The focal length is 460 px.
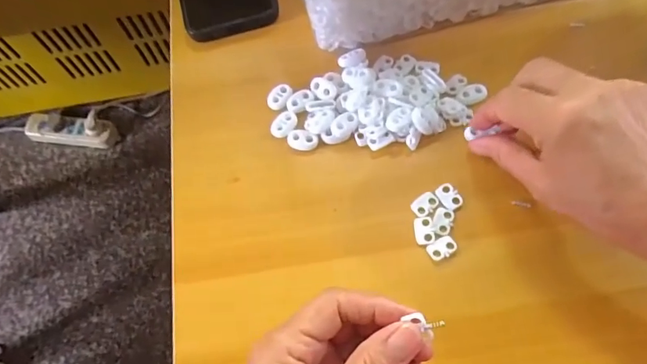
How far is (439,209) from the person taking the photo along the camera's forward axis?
0.315 m

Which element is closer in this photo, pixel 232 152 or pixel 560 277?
pixel 560 277

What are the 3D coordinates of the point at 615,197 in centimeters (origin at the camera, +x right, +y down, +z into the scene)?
(14.9, 0.8, 23.9)

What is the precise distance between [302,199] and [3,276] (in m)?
0.815

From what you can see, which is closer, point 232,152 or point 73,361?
point 232,152

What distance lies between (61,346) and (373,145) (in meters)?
0.766

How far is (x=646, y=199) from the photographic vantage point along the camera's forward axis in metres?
0.232

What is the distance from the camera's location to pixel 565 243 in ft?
0.996

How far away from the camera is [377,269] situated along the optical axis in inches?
12.18

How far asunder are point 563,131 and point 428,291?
0.412ft

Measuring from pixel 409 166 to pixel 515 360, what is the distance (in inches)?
5.49

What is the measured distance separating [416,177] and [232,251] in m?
0.139

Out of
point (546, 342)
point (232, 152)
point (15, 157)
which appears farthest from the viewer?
point (15, 157)

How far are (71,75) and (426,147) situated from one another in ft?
2.717

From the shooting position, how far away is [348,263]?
0.313 meters

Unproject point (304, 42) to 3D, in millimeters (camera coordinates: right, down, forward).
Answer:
(-15, -112, 373)

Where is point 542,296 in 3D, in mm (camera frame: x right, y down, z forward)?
(136, 71, 289)

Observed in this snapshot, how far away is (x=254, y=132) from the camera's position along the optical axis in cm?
34.8

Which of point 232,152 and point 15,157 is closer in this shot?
point 232,152

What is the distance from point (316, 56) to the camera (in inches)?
14.48

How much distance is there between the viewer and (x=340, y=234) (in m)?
0.318

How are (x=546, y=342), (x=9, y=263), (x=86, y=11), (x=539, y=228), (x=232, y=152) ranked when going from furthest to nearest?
(x=9, y=263)
(x=86, y=11)
(x=232, y=152)
(x=539, y=228)
(x=546, y=342)

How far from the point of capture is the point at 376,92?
33.7cm
